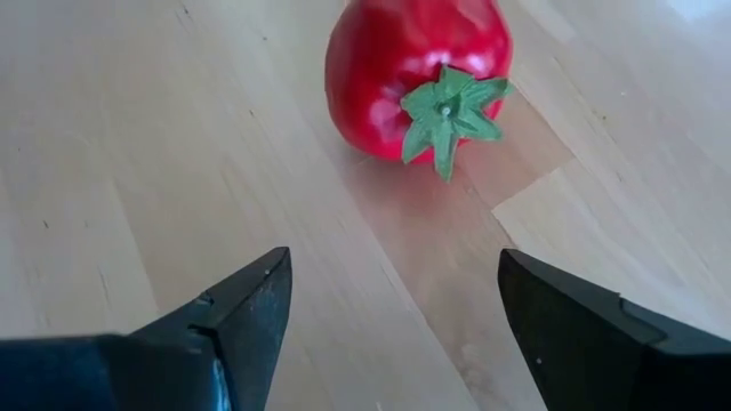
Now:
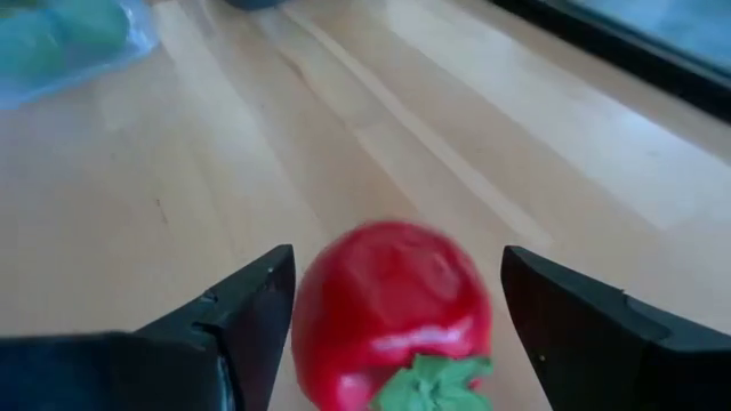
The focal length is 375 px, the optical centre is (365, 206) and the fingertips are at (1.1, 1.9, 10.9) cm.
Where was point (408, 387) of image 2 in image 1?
[430, 109]
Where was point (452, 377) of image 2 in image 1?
[471, 99]
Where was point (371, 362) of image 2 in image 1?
[404, 79]
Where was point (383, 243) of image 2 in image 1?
out of view
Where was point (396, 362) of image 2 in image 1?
[425, 76]
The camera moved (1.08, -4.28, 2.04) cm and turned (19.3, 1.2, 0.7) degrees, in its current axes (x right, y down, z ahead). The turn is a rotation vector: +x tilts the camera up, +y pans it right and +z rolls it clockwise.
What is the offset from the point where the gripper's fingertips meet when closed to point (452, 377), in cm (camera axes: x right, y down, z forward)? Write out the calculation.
Same point in image 1: (471, 99)
Lens distortion: small
With the camera's turn undone = (471, 99) rotated by (-19.3, -1.2, -0.7) degrees = (458, 227)
Shift in y = 227 − 377 = -150 px
Pixels from centre = 227 − 206 = 21 px
Depth = (focal length × move down − pixels from centre × move ahead) ÷ shift = (375 × (-4.28) − 21 × 2.04) ÷ (-150) = (-1605 − 42.84) ÷ (-150) = -1647.84 ÷ (-150) = 11.0 cm
Right of the camera = (x − centre x) × depth ÷ focal length = (452 − 365) × 11.0 ÷ 375 = 2.6 cm
Down from the camera = (y − centre y) × depth ÷ focal length = (377 − 206) × 11.0 ÷ 375 = 5.0 cm
From the fingertips = (right, down, depth) − fingertips = (2.6, 5.0, 11.0) − (1.1, 1.9, 10.9) = (1.5, 3.1, 0.1) cm
Is that point where the fingertips would close? no
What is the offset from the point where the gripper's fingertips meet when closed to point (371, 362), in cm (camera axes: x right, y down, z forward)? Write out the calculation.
Same point in image 1: (404, 79)
Lens distortion: small
With the camera's turn undone = (404, 79) rotated by (-19.3, -1.2, -0.7) degrees = (393, 210)
Shift in y = 210 − 362 = -152 px
Pixels from centre = 210 − 206 = 4 px
Depth = (focal length × move down − pixels from centre × move ahead) ÷ shift = (375 × (-4.28) − 4 × 2.04) ÷ (-152) = (-1605 − 8.16) ÷ (-152) = -1613.16 ÷ (-152) = 10.6 cm
Right of the camera = (x − centre x) × depth ÷ focal length = (371 − 365) × 10.6 ÷ 375 = 0.2 cm
Down from the camera = (y − centre y) × depth ÷ focal length = (362 − 206) × 10.6 ÷ 375 = 4.4 cm
From the fingertips = (right, down, depth) − fingertips = (0.2, 4.4, 10.6) − (1.1, 1.9, 10.9) = (-0.9, 2.5, -0.3) cm
Is that point where the fingertips would close? no
